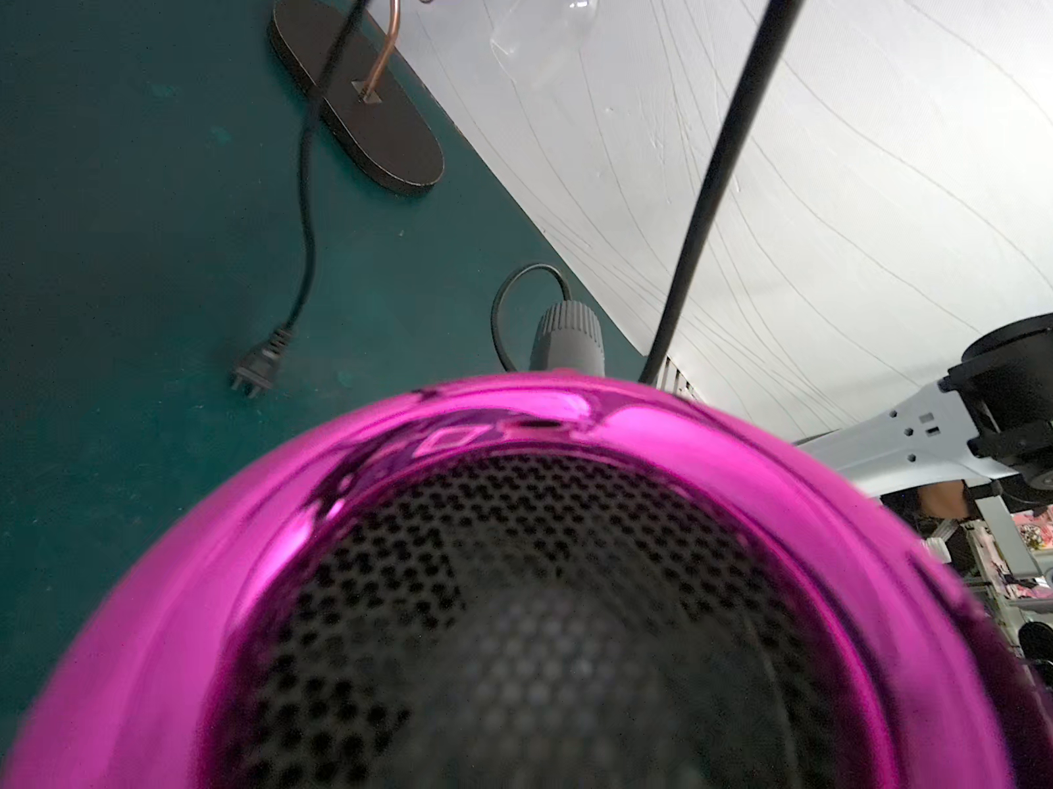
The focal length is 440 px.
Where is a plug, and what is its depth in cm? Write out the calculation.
Location: (254, 373)
Edge pixels: (246, 394), (269, 335)
Apparent size = sqrt((269 - 246)**2 + (394 - 335)**2) = 63 px
Physical size ~ 4.5 cm
Distance = focal length * physical size / apparent size = 440 * 4.5 / 63 = 31.4 cm
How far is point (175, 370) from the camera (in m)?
0.287
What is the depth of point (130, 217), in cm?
30.0
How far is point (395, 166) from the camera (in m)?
0.466
